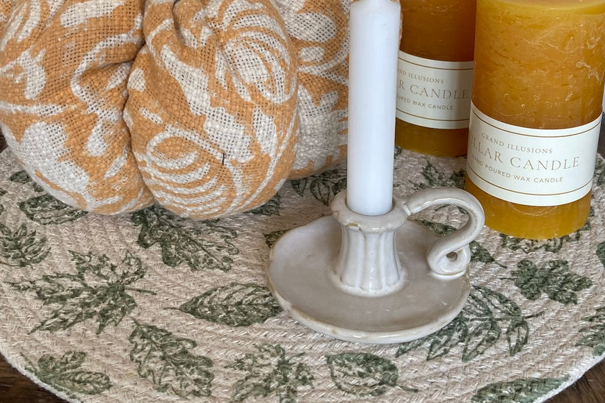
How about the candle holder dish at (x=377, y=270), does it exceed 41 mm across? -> Yes
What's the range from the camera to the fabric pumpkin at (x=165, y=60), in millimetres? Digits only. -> 562
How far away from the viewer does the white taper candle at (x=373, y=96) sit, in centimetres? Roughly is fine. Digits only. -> 54
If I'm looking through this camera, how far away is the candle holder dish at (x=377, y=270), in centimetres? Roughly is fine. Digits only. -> 56
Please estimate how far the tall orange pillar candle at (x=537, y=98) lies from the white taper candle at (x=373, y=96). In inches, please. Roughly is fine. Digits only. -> 4
